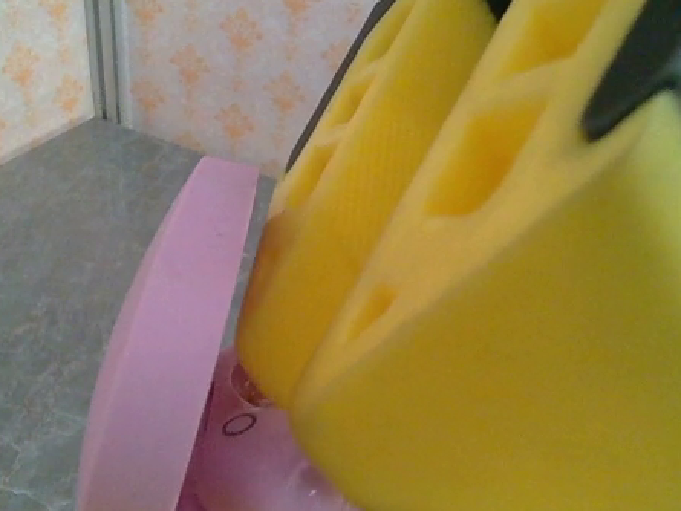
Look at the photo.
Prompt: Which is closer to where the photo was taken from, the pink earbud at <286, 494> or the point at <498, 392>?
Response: the point at <498, 392>

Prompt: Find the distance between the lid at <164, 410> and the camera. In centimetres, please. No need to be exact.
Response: 6cm

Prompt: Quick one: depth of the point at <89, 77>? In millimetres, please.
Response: 843mm

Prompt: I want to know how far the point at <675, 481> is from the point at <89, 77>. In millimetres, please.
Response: 924mm

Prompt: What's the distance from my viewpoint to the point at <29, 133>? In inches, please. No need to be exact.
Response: 30in

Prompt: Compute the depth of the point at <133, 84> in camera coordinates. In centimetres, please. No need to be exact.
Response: 86cm

